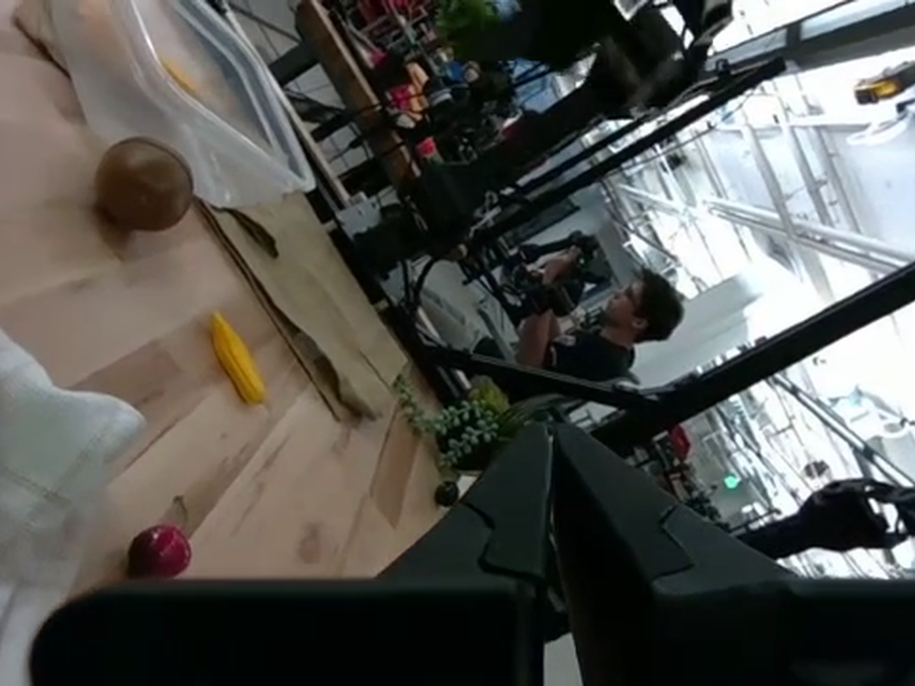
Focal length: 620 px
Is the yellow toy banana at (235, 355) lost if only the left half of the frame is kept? no
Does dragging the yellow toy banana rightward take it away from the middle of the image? no
